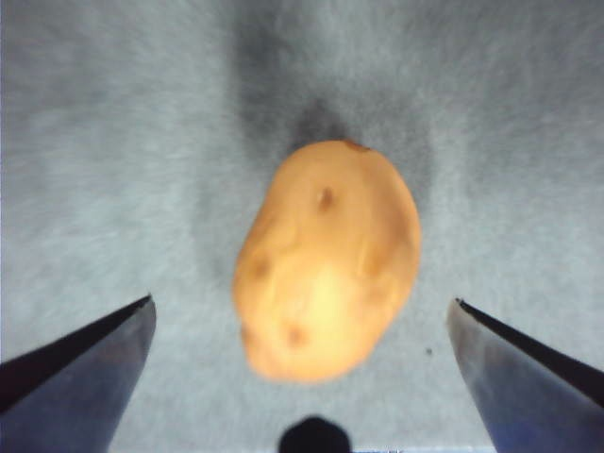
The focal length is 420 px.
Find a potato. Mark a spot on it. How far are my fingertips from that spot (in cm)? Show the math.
Where the fingertips would meet: at (309, 307), depth ≈ 13.4 cm
Potato: at (327, 261), depth ≈ 14.3 cm
Forward = object depth - fingertip depth = 14.3 - 13.4 = 0.9 cm
Right of the fingertips ≈ 0.6 cm
Down from the fingertips ≈ -1.3 cm
Distance = sqrt(forward^2 + right^2 + down^2) = sqrt(0.9^2 + 0.6^2 + (-1.3)^2) = 1.7 cm
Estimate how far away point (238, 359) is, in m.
0.226
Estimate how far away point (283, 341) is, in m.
0.153
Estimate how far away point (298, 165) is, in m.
0.159
